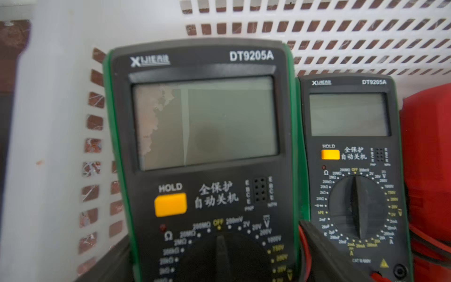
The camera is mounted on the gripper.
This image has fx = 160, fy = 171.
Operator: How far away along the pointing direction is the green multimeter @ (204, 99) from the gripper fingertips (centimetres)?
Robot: 0.6 cm
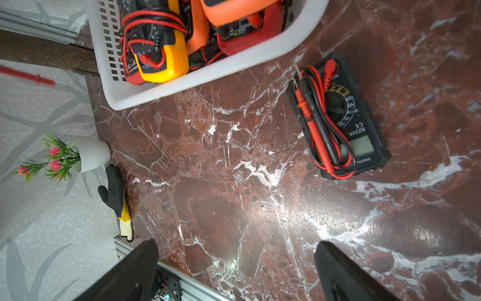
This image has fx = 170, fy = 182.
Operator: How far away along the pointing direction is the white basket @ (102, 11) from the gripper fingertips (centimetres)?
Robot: 28.9 cm
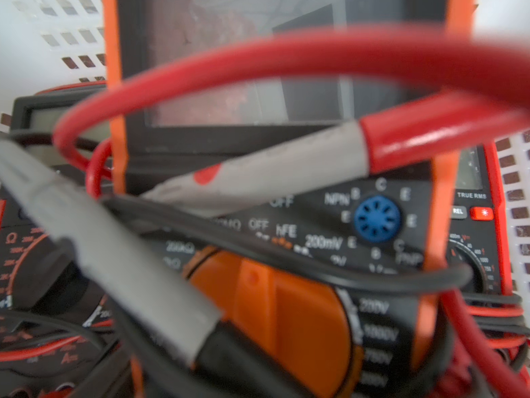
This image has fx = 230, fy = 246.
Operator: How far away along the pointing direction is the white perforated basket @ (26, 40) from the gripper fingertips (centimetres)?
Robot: 8.4 cm
